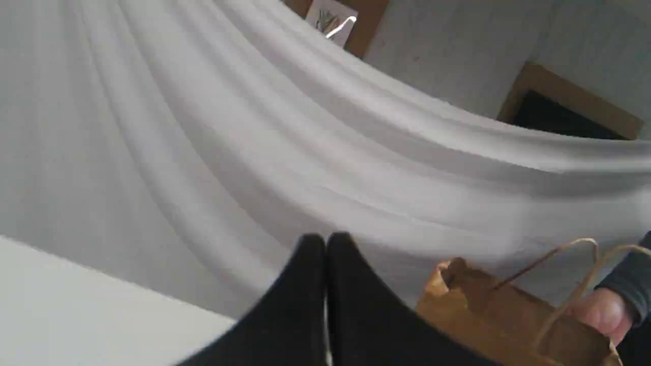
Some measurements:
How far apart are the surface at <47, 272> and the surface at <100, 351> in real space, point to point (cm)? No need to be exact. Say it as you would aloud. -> seventeen centimetres
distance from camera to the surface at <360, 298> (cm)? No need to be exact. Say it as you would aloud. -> eight centimetres
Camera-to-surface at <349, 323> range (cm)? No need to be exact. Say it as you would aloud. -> eight centimetres
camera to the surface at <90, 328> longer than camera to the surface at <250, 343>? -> yes
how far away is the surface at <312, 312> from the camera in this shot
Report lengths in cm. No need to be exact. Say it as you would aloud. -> eight centimetres
